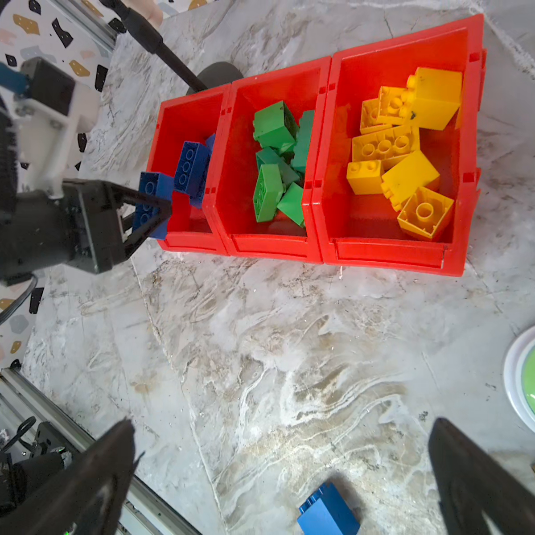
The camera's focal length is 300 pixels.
how far till the fingertips are even with the square blue lego at 325,513
Answer in a sentence. The approach depth from the fingertips to the square blue lego at 325,513 is about 0.077 metres.
how far till the fingertips are even with the square green lego at 269,184
Answer in a sentence. The approach depth from the fingertips to the square green lego at 269,184 is about 0.252 metres.
Within 0.008 metres, is the end effector aimed at the square green lego at 269,184? no
The square blue lego at 325,513, relative to the gripper: left side or right side? Answer in a sentence. Relative to the end effector, the square blue lego at 325,513 falls on the right.
In the wrist-mounted camera's picture, how far above or below the tool's aim does the square blue lego at 325,513 appear? Answer in a sentence. From the hand camera's perspective, the square blue lego at 325,513 is offset from the gripper centerline by 0.204 metres down.
